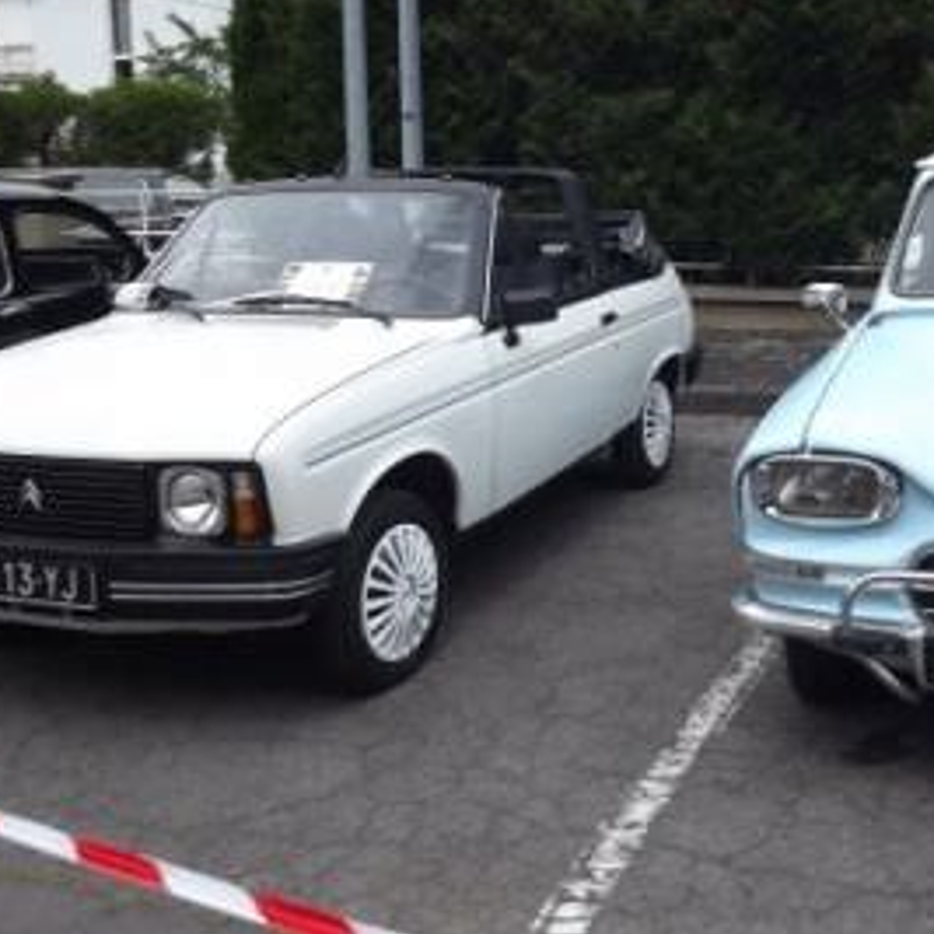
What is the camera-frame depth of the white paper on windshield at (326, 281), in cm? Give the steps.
Opposite edges: (280, 278), (370, 282)
Real span across the view ≈ 34.0 cm
Span in the image = √((370 − 280)² + (282 − 278)²) = 90 px
Focal length ≈ 1430 px
Depth = focal length × real span / span in the image = 1430 × 34.0 / 90 = 540.2 cm
